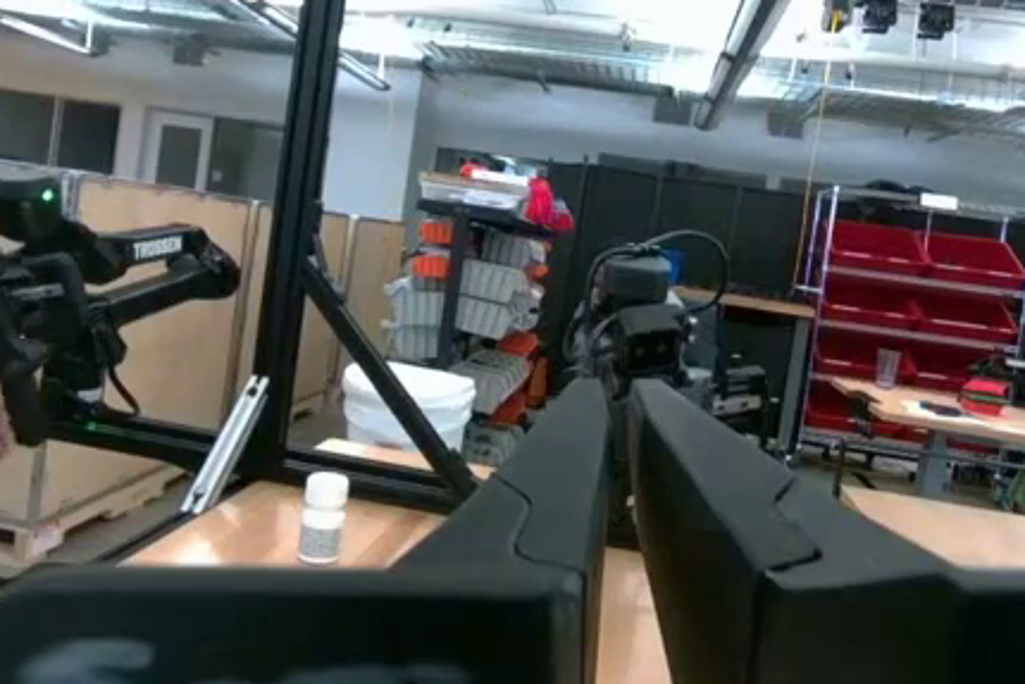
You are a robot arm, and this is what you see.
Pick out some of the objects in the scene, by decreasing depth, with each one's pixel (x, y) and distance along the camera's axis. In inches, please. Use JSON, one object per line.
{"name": "red storage bin", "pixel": [871, 246], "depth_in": 168.9}
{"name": "red storage bin", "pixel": [966, 318], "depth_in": 168.2}
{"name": "red storage bin", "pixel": [845, 301], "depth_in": 167.6}
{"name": "red storage bin", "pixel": [825, 408], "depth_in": 161.9}
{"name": "red storage bin", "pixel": [835, 353], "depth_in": 161.5}
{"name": "white pill bottle", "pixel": [325, 499], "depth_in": 24.5}

